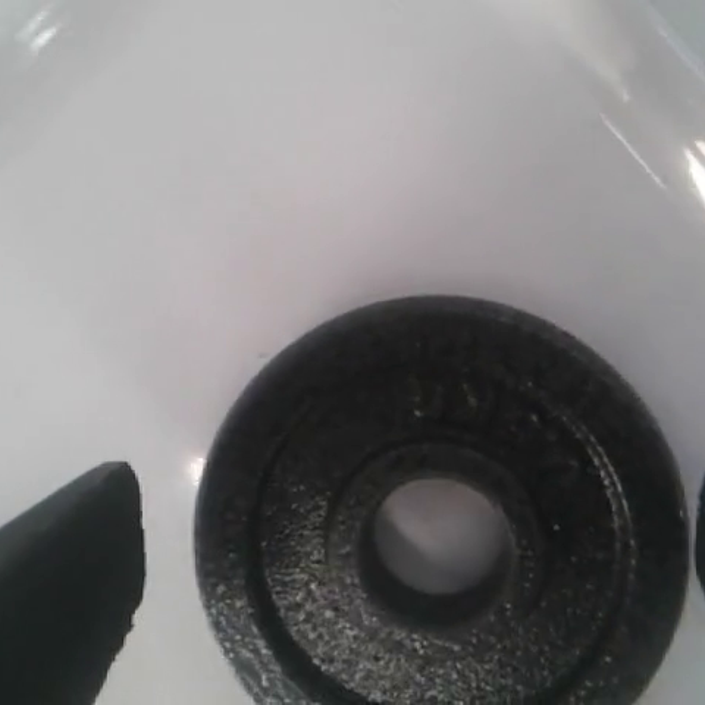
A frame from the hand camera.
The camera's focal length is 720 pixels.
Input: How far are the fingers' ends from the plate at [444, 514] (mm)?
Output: around 29 millimeters
